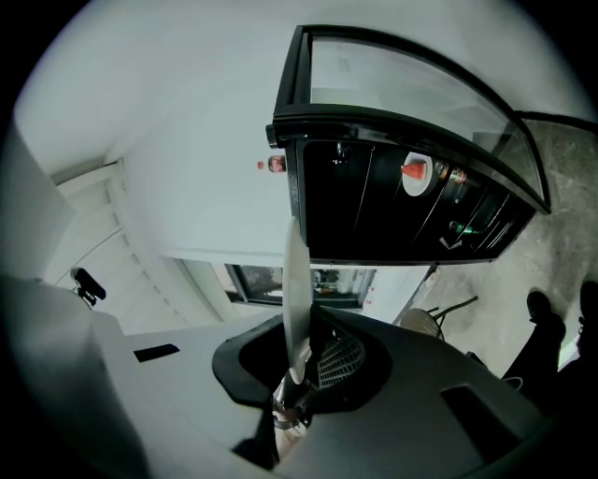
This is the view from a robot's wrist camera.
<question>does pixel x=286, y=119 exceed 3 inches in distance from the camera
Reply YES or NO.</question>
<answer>YES.</answer>
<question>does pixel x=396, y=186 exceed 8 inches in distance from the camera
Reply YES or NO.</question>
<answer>YES.</answer>
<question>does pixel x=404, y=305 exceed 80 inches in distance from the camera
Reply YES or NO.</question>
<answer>NO.</answer>
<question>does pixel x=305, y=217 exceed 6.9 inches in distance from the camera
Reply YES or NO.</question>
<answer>YES.</answer>
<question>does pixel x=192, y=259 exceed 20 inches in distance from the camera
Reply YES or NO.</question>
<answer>YES.</answer>
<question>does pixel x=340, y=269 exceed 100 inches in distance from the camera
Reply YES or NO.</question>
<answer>NO.</answer>
